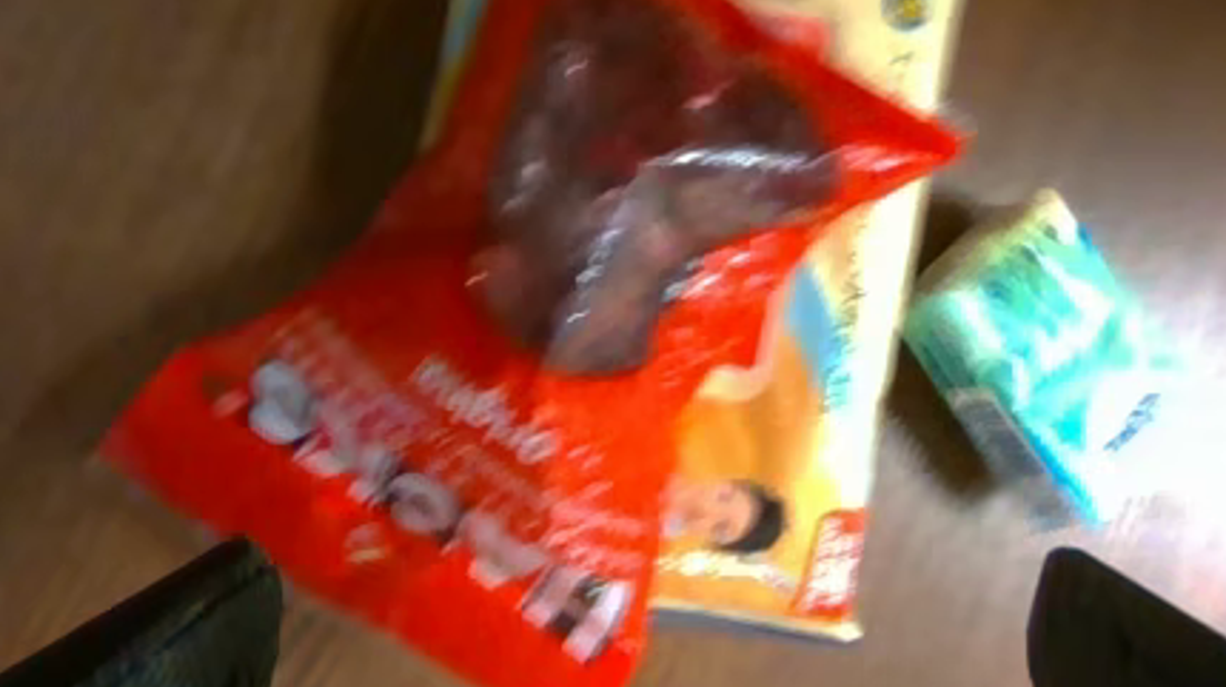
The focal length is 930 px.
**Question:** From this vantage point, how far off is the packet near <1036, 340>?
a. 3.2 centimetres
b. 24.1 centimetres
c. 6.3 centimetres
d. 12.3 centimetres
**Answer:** b. 24.1 centimetres

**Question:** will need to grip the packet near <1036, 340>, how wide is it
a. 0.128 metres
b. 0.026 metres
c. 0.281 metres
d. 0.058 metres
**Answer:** d. 0.058 metres

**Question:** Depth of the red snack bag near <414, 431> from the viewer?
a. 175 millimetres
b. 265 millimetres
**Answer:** a. 175 millimetres

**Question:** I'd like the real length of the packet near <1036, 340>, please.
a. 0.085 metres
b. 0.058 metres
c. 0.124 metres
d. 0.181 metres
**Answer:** a. 0.085 metres

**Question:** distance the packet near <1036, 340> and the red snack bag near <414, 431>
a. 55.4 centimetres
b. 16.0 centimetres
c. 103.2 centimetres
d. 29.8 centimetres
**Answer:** b. 16.0 centimetres

